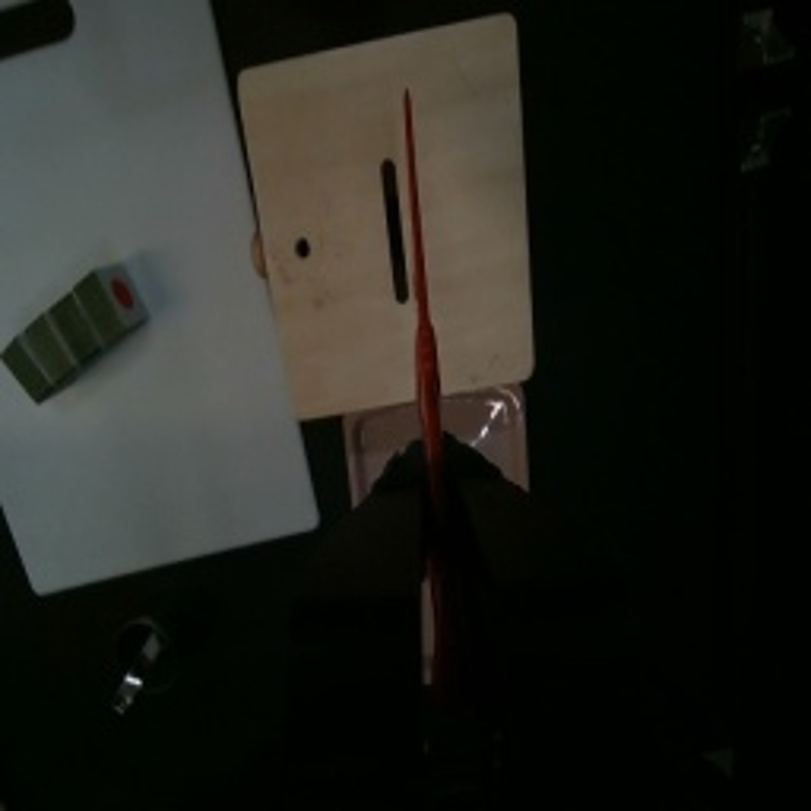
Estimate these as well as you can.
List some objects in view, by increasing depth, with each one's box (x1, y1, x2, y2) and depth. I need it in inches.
wooden cutting board: [241, 16, 532, 418], 10.6 in
white cutting board: [0, 0, 317, 592], 14.5 in
shiny metal object: [111, 624, 168, 716], 15.9 in
clear plastic container: [342, 386, 529, 684], 16.4 in

